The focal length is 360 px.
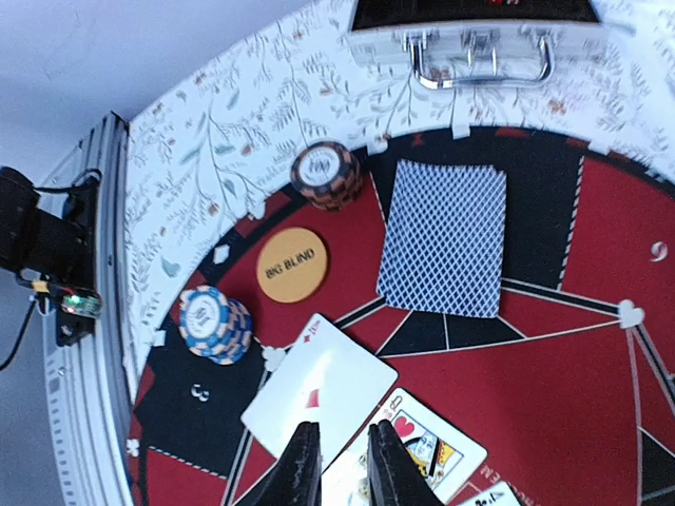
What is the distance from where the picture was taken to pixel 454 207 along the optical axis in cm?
20.1

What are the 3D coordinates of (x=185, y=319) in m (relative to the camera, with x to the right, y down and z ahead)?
(-0.099, 0.045, 0.214)

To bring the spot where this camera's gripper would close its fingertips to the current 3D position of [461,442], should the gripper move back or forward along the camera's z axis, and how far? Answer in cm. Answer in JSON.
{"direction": "forward", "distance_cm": 6.5}

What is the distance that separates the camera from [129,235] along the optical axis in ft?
0.997

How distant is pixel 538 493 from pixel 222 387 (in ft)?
0.654

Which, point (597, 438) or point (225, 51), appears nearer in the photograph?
point (597, 438)

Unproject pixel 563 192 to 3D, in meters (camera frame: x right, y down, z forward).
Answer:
(0.133, -0.034, 0.183)

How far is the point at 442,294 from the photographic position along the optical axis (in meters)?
0.187

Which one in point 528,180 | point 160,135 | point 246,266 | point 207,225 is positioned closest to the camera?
point 528,180

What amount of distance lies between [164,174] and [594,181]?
352mm

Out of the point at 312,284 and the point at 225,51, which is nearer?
the point at 312,284

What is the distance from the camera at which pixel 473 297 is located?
0.179 meters

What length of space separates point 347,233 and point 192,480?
0.660 feet

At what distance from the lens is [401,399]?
17.7 cm

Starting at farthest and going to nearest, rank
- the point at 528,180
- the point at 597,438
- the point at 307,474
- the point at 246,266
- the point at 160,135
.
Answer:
the point at 160,135
the point at 246,266
the point at 528,180
the point at 597,438
the point at 307,474

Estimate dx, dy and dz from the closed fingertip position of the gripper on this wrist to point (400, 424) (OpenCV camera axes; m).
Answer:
(0.030, 0.038, 0.078)

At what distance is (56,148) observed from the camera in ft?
1.387

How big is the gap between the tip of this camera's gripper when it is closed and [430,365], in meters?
0.099

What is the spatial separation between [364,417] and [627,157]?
226mm

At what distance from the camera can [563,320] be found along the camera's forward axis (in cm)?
16.2

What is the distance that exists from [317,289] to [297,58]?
22.5 centimetres

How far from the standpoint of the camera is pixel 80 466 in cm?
23.7

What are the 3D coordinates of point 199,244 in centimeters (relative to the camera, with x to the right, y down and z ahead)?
(-10.8, -0.5, 26.6)

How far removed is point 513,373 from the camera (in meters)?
0.163

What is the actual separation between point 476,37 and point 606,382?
239mm

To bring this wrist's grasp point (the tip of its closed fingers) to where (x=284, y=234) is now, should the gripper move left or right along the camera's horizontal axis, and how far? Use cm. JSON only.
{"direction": "left", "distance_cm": 3.7}

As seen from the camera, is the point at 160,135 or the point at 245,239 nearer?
the point at 245,239
